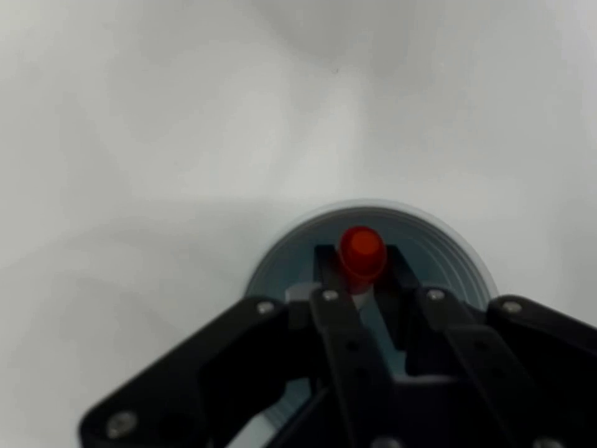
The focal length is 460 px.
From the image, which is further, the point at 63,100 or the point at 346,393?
the point at 63,100

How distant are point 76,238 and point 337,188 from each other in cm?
16.8

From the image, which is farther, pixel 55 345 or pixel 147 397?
pixel 55 345

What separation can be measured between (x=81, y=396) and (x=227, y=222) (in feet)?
0.477

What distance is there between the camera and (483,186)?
0.933ft

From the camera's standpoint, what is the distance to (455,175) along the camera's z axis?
0.284 meters

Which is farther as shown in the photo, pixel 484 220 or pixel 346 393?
pixel 484 220

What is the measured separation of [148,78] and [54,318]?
0.538ft

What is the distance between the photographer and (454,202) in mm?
284

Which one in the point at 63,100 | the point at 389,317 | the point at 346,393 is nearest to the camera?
the point at 346,393

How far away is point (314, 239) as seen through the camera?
0.724 ft

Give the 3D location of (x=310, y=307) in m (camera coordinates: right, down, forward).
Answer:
(0.003, 0.023, 0.126)

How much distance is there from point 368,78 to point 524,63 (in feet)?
0.308

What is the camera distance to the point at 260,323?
0.367 feet

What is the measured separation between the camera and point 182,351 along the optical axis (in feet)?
0.331

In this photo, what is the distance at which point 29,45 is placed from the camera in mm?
283

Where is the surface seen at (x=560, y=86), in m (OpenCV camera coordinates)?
(0.157, -0.083, 0.285)

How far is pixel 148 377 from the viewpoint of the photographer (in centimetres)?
9.3

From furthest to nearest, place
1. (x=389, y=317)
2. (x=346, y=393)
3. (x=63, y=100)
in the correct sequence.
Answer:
(x=63, y=100) > (x=389, y=317) > (x=346, y=393)

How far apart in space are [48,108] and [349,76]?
0.628ft

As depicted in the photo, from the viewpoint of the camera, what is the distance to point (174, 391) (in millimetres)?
89

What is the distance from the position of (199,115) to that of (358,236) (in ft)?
0.553

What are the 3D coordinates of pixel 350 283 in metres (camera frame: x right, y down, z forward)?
(0.017, 0.020, 0.154)
